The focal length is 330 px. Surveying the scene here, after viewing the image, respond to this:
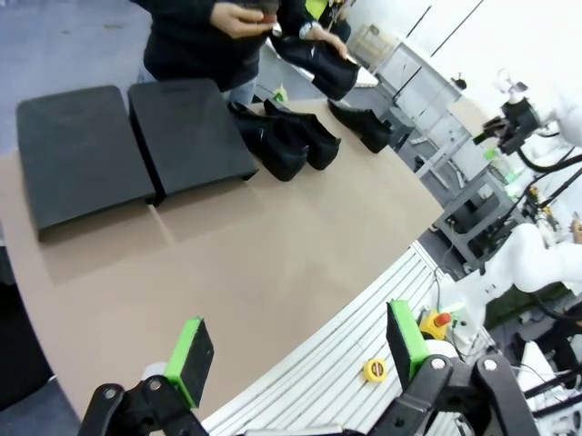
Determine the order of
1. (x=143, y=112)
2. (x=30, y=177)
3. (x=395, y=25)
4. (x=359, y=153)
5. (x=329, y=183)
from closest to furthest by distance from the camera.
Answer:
(x=30, y=177) < (x=143, y=112) < (x=329, y=183) < (x=359, y=153) < (x=395, y=25)

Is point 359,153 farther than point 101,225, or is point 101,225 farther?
point 359,153

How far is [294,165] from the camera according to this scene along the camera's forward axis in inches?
29.82

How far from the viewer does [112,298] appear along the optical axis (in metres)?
0.45

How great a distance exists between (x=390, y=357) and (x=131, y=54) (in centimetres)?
270.3

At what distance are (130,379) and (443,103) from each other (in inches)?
147.99

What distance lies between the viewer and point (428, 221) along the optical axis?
3.348 ft

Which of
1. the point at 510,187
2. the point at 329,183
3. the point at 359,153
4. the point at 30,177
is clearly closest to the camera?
the point at 30,177

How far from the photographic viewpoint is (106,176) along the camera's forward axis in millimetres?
482

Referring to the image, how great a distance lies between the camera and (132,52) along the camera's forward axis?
2.20 meters

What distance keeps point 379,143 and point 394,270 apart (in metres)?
0.42

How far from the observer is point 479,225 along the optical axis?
93.54 inches

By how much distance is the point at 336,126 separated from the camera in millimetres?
1079

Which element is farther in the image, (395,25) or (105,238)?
(395,25)

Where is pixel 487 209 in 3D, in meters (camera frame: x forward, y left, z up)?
(2.554, -1.709, 0.128)

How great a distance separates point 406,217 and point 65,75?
2.32 m

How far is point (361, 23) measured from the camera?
350.9cm

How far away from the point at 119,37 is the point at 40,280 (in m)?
2.73

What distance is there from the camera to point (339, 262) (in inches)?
28.53

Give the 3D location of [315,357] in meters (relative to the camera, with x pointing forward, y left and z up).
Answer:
(0.716, -0.050, -0.307)

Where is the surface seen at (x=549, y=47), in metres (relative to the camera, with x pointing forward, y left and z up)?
(2.250, -2.604, 1.792)

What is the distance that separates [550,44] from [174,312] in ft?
12.58

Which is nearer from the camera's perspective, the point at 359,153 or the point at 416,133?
the point at 359,153
